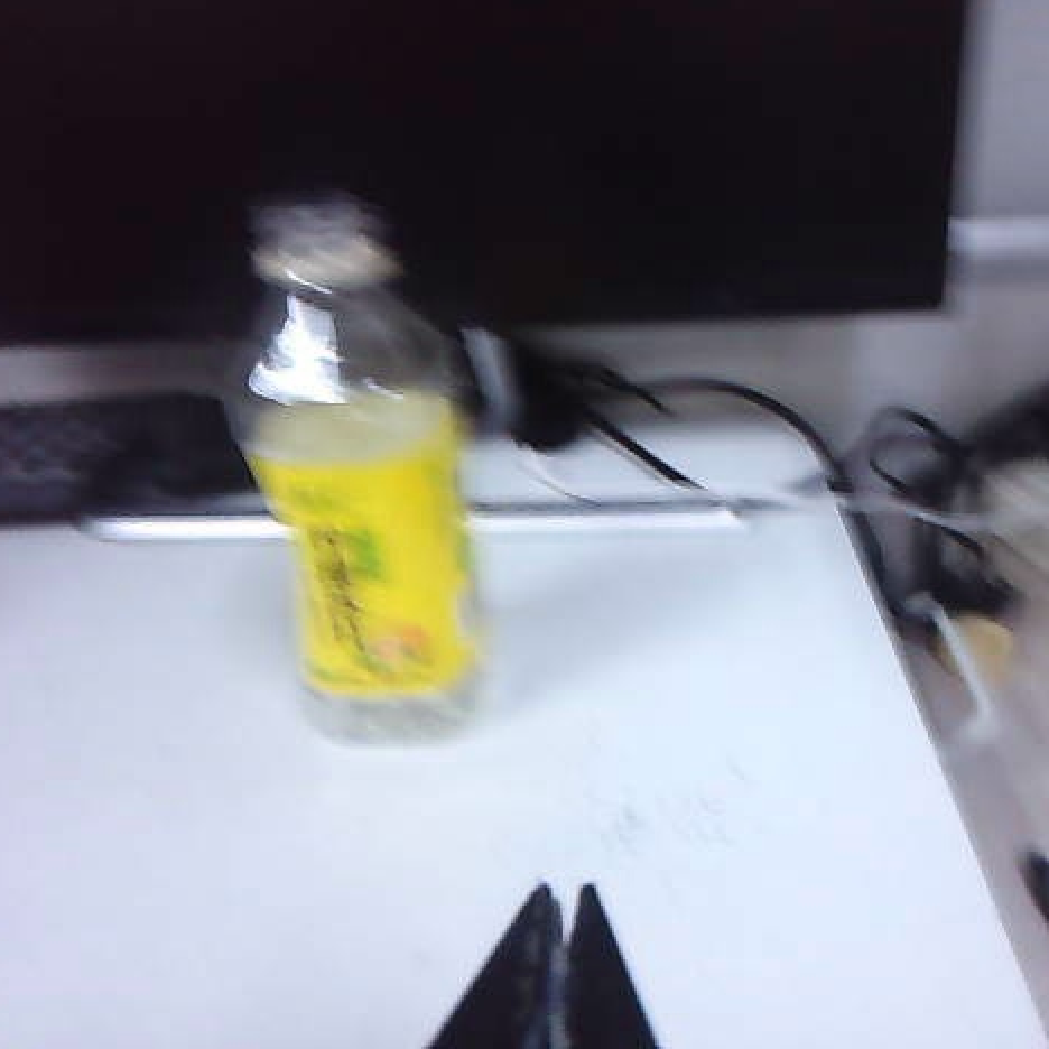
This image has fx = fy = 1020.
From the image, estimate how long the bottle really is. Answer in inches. approximately 6.7 inches
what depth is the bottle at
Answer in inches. approximately 11.1 inches
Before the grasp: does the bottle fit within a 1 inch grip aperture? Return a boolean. false
